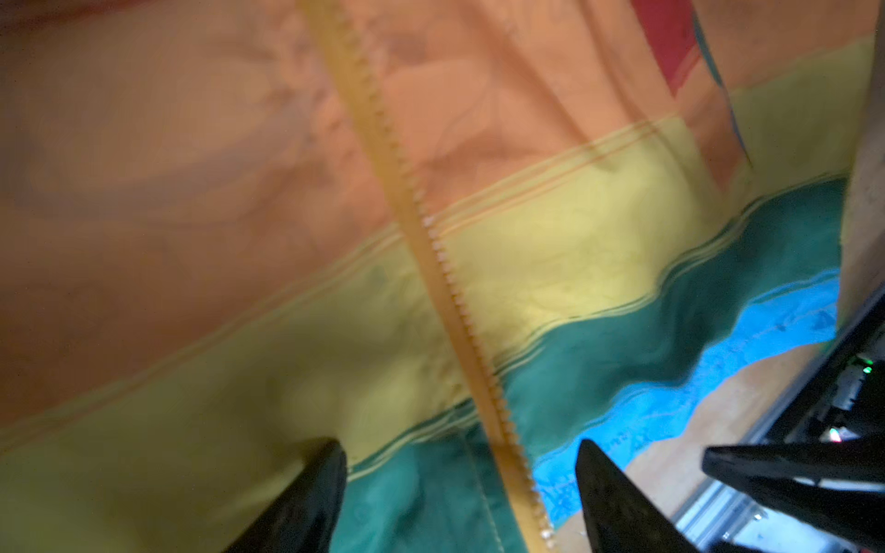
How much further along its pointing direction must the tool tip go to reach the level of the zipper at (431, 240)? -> Estimated 0.025 m.
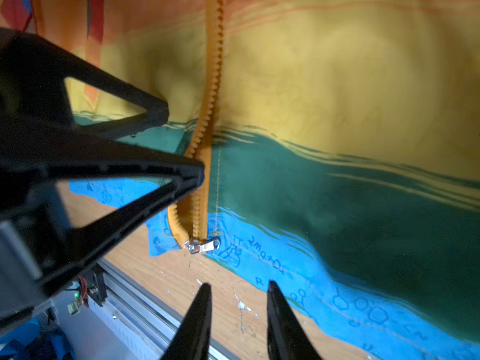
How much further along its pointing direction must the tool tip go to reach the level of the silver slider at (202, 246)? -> Estimated 0.052 m.
